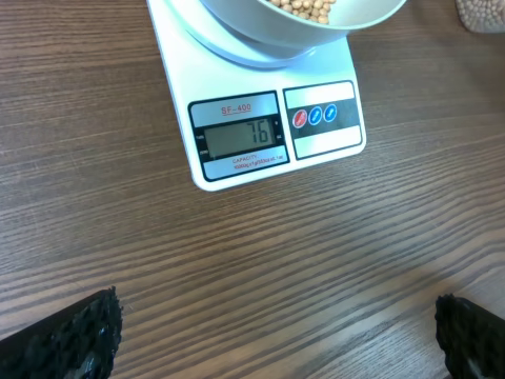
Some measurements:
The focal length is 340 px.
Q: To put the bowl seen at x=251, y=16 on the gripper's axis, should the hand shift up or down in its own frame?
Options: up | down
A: up
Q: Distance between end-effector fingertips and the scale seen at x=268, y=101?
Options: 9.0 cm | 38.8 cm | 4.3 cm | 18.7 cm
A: 18.7 cm
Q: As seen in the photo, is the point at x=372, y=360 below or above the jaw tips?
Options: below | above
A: below
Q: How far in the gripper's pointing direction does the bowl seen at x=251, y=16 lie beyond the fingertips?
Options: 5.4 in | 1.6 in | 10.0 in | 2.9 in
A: 5.4 in
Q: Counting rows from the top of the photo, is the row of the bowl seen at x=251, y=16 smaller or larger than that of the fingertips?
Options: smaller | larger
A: smaller
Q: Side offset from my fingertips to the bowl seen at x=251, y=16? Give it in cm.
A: 1.9 cm to the left
